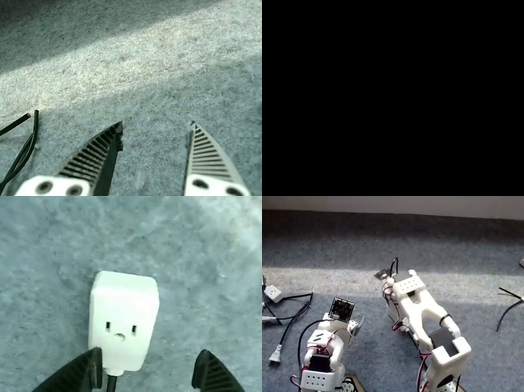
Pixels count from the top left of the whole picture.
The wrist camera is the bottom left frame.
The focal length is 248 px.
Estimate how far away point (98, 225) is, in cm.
10.9
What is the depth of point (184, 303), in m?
0.13
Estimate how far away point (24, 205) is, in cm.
10.5
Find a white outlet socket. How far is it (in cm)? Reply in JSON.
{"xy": [124, 321], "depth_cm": 11.6}
